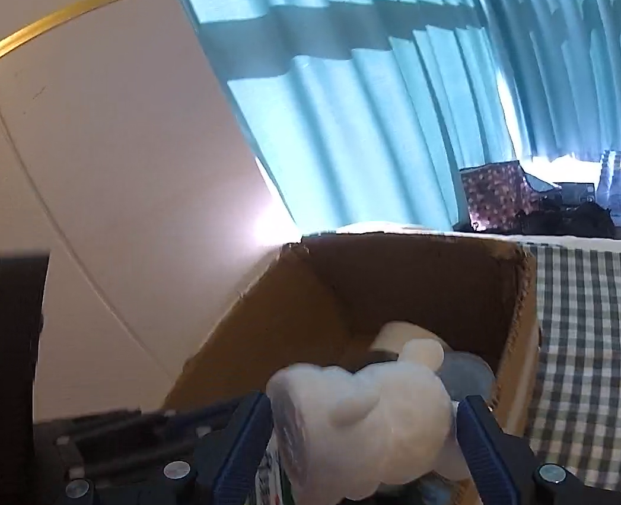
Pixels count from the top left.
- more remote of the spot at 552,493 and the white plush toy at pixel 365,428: white plush toy at pixel 365,428
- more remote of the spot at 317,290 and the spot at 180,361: spot at 180,361
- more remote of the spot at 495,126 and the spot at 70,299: spot at 495,126
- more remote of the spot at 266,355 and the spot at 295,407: spot at 266,355
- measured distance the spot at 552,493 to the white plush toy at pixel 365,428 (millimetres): 58
